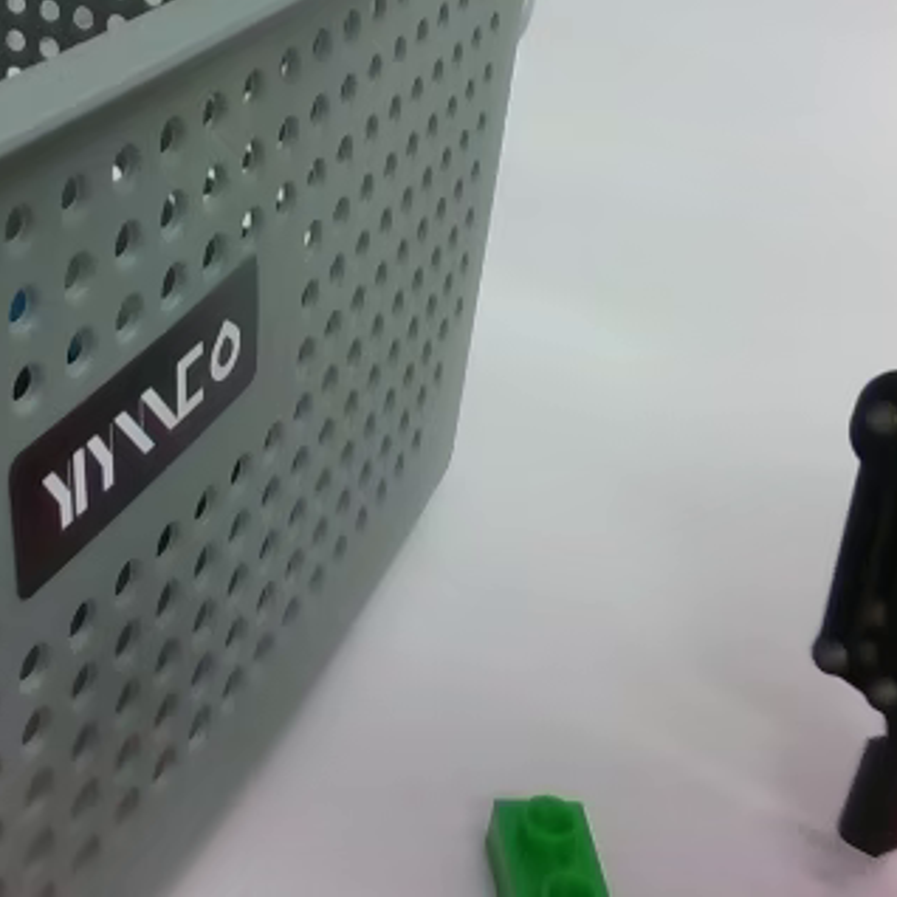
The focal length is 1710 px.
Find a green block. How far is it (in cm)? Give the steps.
Position in the image: (554, 850)
Endpoints: (486, 846), (593, 846)
Size in pixels = 593 - 486 = 107 px
Actual size ≈ 1.8 cm
Depth = focal length × actual size / size in pixels = 1710 × 1.8 / 107 = 28.8 cm
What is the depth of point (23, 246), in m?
0.187
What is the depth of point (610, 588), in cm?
36.5
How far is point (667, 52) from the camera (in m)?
0.667
